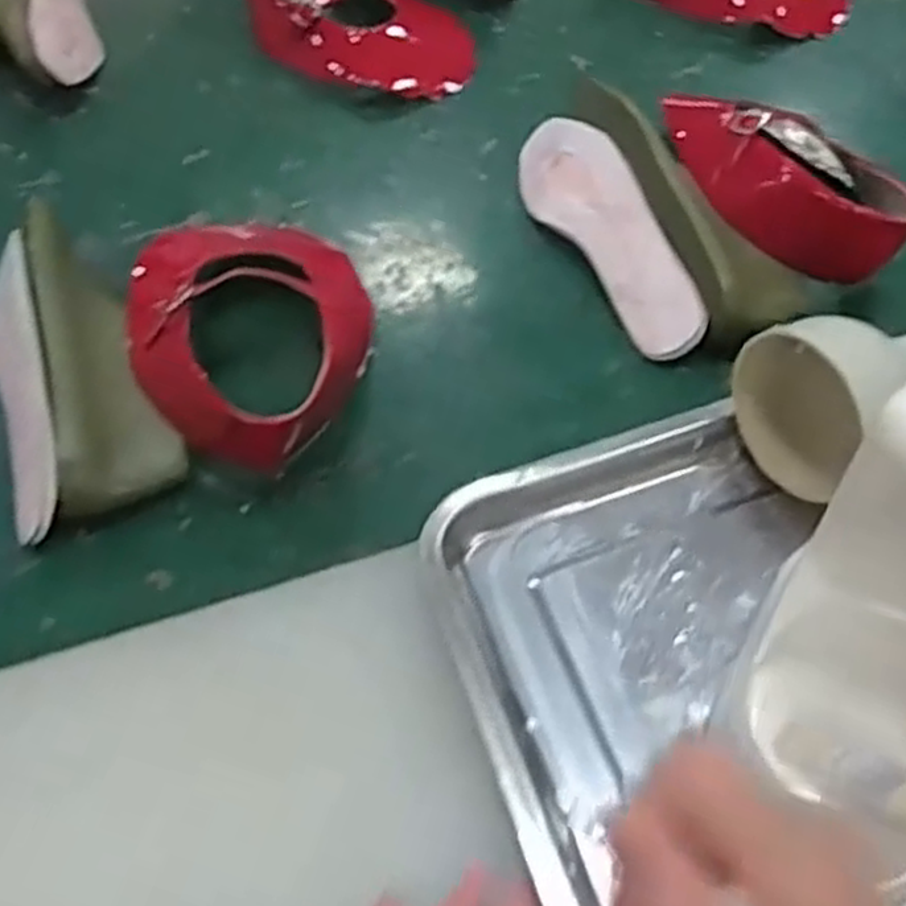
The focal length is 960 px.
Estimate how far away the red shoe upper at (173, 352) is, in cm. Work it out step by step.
Edge pixels: (126, 342), (372, 342)
Actual size ≈ 16.1 cm
Apparent size = 372 - 126 = 246 px
Depth = focal length * actual size / apparent size = 960 * 16.1 / 246 = 62.8 cm
